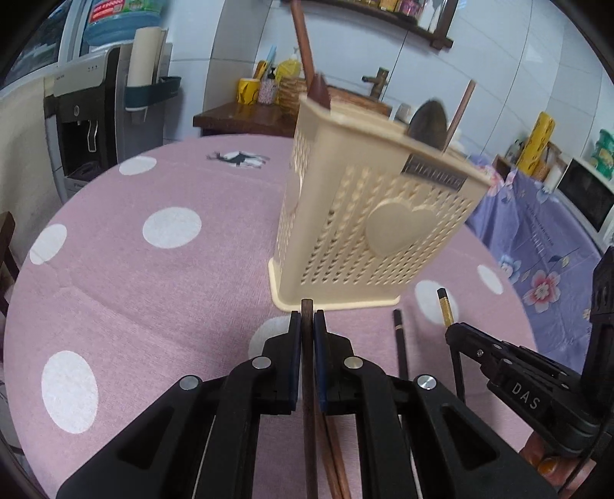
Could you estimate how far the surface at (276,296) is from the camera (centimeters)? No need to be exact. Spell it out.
twenty centimetres

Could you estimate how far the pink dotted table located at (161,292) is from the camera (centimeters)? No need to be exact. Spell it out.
seventeen centimetres

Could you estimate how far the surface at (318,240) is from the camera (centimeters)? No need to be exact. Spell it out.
fourteen centimetres

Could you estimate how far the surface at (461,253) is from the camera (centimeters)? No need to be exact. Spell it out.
thirty-five centimetres

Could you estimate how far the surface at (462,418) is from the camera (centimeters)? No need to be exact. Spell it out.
four centimetres

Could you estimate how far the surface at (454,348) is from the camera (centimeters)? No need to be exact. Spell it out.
fourteen centimetres

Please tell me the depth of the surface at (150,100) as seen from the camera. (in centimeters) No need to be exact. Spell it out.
forty centimetres

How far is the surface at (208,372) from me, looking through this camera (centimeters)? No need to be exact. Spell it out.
fourteen centimetres

